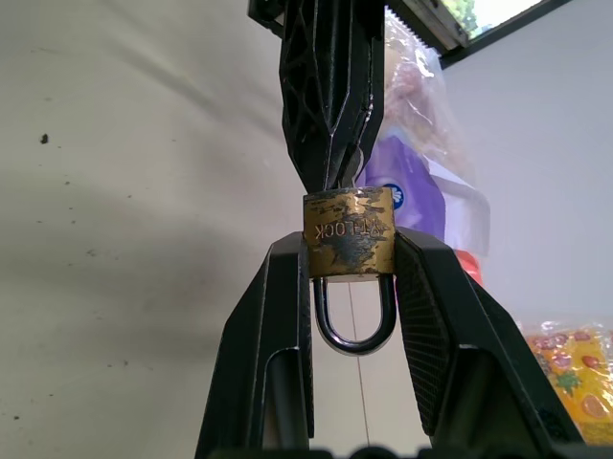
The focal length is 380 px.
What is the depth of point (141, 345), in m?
0.159
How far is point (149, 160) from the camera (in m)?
0.198
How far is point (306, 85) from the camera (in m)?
0.109
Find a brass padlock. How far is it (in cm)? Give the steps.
Position in the image: (350, 229)
Opposite edges: (349, 188), (349, 279)
Size in the image = 279 − 188 = 91 px
True size ≈ 2.3 cm
Depth = focal length × true size ÷ size in the image = 380 × 2.3 ÷ 91 = 9.6 cm
